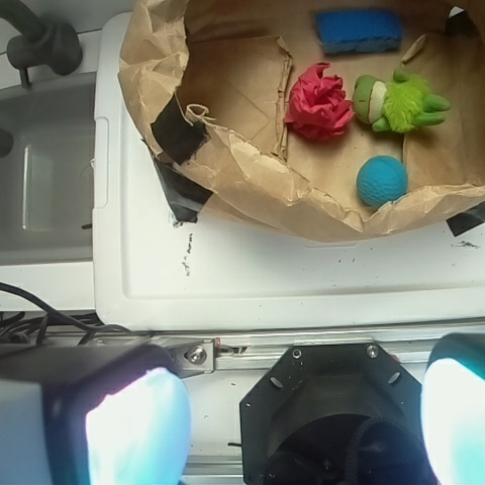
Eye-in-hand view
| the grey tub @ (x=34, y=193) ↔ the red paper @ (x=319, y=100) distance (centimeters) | 34.4 |
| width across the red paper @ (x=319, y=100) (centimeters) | 5.0 |
